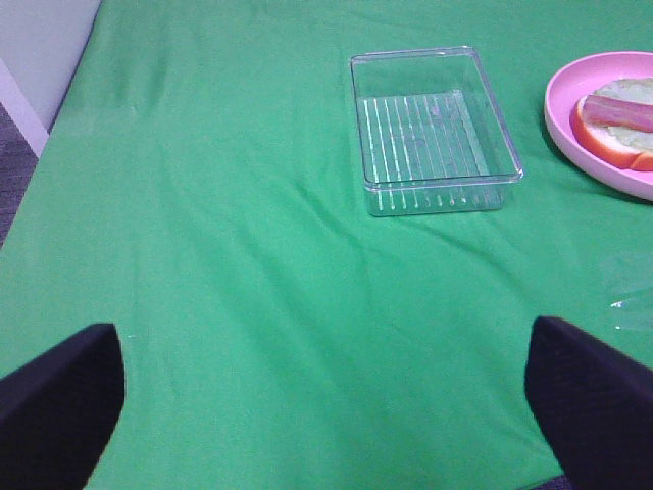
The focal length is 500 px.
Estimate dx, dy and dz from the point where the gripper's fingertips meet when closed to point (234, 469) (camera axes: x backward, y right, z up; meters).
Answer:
(-0.207, -0.058, -0.127)

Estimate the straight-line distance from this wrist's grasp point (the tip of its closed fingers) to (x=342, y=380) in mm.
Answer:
254

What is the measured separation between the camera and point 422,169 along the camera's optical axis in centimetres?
49.1

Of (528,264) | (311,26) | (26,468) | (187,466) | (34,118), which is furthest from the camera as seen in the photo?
(311,26)

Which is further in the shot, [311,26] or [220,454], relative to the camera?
[311,26]

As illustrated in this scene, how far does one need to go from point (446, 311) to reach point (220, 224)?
21.1 centimetres

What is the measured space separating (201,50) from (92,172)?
8.82 inches

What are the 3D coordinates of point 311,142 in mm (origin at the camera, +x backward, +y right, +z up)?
(-522, -13, 83)

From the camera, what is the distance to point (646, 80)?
20.56 inches

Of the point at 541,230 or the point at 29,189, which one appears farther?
the point at 29,189

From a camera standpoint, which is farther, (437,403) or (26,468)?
(437,403)

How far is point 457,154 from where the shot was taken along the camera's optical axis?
0.503 m

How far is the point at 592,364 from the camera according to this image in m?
0.096

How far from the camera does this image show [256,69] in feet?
1.989

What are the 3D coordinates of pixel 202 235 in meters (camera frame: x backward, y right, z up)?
(-0.450, -0.109, -0.011)

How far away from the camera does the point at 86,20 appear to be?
0.658m

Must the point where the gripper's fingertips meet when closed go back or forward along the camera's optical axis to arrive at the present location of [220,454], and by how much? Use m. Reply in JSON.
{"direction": "forward", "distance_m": 0.213}

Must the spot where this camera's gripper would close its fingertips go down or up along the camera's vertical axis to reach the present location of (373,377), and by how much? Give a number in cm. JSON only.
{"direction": "down", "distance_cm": 7.9}

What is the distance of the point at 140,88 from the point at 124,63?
5.7 cm

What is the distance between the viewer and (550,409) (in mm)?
112

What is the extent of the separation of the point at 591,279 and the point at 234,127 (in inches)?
14.56

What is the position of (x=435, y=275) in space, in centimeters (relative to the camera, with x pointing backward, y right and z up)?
(-41.4, 9.1, -4.3)

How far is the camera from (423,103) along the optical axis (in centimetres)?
55.5

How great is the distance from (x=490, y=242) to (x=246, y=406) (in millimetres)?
240

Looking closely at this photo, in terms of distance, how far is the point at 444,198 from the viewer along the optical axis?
440 mm

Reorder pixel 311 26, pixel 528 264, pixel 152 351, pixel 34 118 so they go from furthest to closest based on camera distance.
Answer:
1. pixel 311 26
2. pixel 34 118
3. pixel 528 264
4. pixel 152 351

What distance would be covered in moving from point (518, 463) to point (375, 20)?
0.543m
